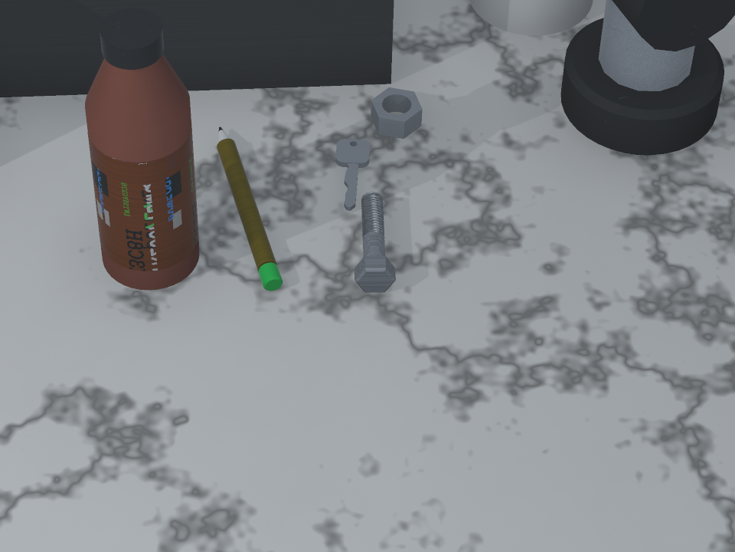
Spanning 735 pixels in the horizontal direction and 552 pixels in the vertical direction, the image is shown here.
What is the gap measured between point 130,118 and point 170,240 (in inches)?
3.43

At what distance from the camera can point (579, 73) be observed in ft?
3.82

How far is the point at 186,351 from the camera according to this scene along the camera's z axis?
106.8 centimetres

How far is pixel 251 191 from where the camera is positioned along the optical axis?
1135 mm

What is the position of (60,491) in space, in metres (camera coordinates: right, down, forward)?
(-0.149, 0.105, 1.007)

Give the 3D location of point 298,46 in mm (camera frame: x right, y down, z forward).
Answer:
(-39, -130, 1180)

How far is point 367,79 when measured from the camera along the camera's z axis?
1.20m

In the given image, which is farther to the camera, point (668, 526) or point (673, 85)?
point (673, 85)

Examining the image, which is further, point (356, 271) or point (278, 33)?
point (278, 33)

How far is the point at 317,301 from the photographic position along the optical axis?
43.01 inches

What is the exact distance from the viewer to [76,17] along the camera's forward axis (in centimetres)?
115.2

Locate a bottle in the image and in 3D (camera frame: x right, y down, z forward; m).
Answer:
(142, 156), at (-0.111, -0.059, 1.023)

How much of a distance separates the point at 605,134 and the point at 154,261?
267 millimetres

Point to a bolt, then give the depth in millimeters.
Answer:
(374, 257), 1089 millimeters

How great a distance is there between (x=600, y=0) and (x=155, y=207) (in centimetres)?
35.1

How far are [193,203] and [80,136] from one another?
129mm

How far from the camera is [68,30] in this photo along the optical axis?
45.63 inches

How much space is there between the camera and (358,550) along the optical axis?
987mm

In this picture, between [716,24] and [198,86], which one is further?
[198,86]
